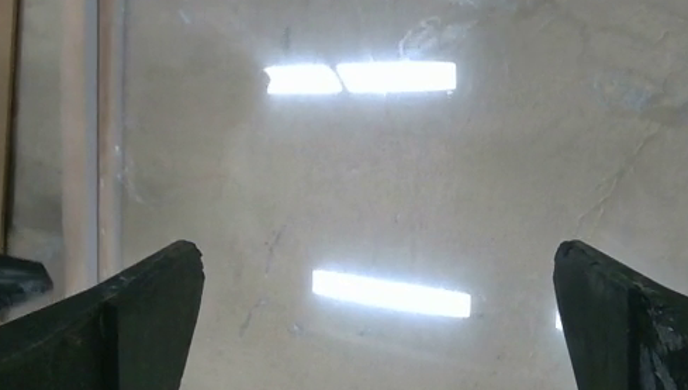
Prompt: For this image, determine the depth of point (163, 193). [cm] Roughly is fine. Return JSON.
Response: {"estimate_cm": 31}

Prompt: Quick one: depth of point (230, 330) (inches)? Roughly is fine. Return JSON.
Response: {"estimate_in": 12}

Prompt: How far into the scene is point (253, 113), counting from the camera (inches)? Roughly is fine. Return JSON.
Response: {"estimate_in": 11}

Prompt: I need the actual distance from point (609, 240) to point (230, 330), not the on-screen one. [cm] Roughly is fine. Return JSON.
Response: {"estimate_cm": 19}

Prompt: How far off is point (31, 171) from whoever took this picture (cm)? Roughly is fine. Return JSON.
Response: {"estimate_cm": 34}

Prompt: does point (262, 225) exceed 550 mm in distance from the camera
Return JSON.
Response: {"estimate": false}

